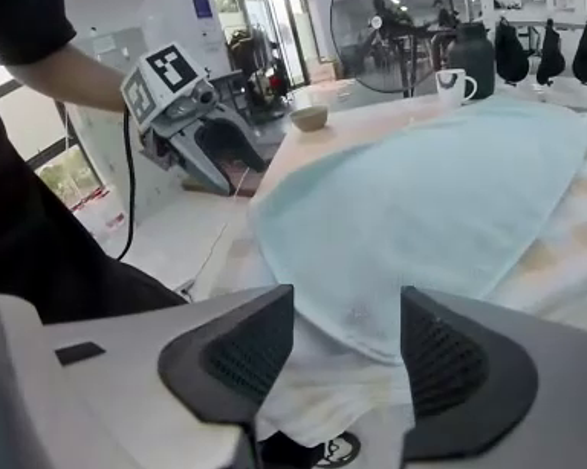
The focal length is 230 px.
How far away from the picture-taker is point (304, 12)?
4062 mm

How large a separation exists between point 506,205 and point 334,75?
564.5 centimetres

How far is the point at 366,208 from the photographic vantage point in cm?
25.8

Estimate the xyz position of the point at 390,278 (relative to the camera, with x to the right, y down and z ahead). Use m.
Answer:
(0.080, 0.040, 0.188)

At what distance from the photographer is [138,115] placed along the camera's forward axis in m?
0.24

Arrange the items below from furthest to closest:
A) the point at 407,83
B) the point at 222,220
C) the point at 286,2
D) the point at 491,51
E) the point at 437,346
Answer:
the point at 286,2
the point at 222,220
the point at 407,83
the point at 491,51
the point at 437,346

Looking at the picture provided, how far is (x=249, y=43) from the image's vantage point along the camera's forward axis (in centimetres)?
278.0

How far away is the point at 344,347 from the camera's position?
16.4cm

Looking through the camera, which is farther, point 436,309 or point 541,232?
point 541,232

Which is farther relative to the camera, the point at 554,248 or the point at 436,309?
the point at 554,248

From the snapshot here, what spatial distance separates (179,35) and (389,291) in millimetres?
3719

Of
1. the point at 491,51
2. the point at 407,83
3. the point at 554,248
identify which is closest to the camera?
the point at 554,248

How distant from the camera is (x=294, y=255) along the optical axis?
24.7 centimetres

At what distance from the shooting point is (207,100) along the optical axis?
0.27 metres

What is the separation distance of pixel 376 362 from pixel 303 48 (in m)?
6.21

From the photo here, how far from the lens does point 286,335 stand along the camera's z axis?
121 millimetres

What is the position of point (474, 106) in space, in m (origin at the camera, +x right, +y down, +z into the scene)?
(0.438, -0.297, 0.388)

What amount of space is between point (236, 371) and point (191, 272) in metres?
1.70

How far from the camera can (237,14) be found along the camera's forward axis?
3.06 metres

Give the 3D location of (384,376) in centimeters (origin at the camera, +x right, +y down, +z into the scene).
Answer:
(5.4, 9.7, 14.0)

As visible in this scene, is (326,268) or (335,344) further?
(326,268)

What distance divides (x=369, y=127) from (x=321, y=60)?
5590 millimetres

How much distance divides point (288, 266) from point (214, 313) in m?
0.15
